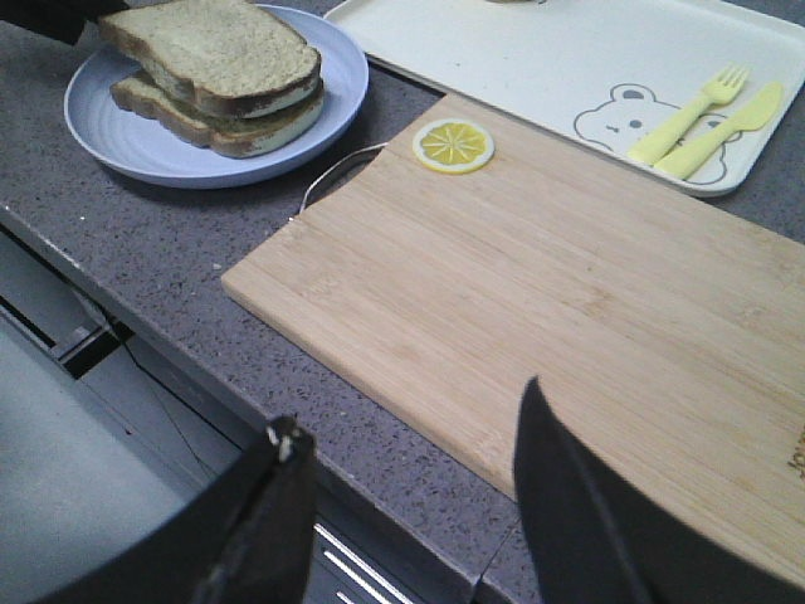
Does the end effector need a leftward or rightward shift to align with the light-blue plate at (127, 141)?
Left, that's it.
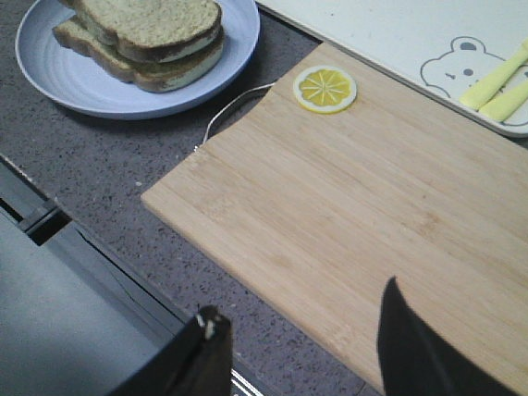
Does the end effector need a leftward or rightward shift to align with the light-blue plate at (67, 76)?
Left, that's it.
